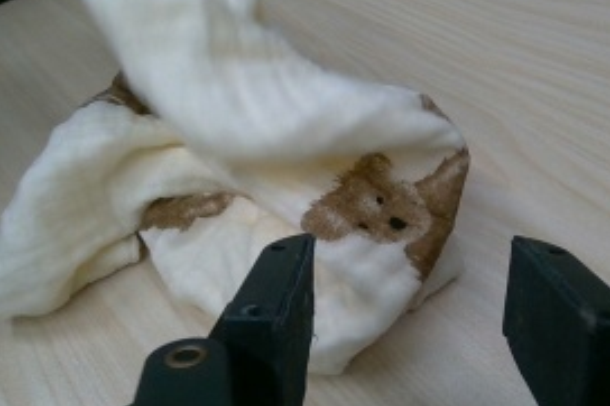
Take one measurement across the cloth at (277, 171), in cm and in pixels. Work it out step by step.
Actual size ≈ 13.1 cm
Opposite edges: (52, 136), (457, 200)
Size in pixels = sqrt((457 - 52)^2 + (200 - 136)^2) = 410 px
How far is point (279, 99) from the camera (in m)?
0.13
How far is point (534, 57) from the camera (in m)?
0.23
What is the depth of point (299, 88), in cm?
13.4
